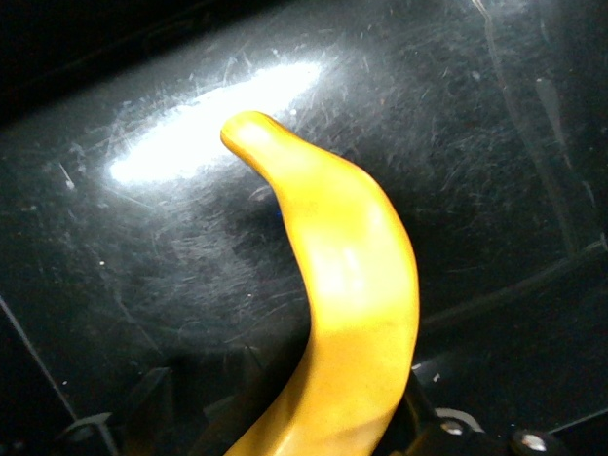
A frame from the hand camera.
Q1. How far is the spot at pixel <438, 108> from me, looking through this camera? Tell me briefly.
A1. I'd estimate 14.2 cm.

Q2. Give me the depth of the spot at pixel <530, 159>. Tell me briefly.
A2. Approximately 14.7 cm.

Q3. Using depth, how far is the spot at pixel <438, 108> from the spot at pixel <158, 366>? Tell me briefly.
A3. It comes to 15.3 cm.

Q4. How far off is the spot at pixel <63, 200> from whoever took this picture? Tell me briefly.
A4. 14.4 cm or so.

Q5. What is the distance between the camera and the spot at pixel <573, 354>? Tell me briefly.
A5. About 16.1 cm from the camera.

